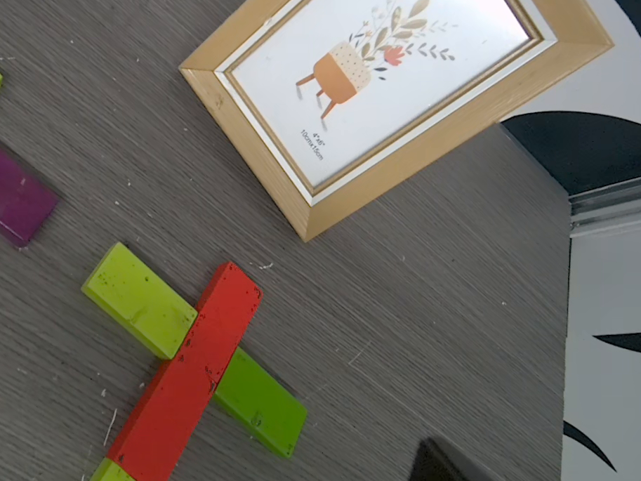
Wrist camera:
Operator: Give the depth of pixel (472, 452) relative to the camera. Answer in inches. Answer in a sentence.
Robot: Pixel (472, 452) sits 16.3 in from the camera.
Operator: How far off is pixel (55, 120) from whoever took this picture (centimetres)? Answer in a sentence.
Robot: The camera is separated from pixel (55, 120) by 23.8 cm.
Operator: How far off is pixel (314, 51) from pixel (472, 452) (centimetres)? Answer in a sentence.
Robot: The real-world distance between pixel (472, 452) and pixel (314, 51) is approximately 30.4 cm.
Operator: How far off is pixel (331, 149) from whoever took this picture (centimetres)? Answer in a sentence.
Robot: Along the camera's viewing axis, pixel (331, 149) is 31.4 cm out.
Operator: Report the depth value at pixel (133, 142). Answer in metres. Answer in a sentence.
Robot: The distance from the camera to pixel (133, 142) is 0.269 m.
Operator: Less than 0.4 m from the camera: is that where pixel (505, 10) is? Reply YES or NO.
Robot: YES.
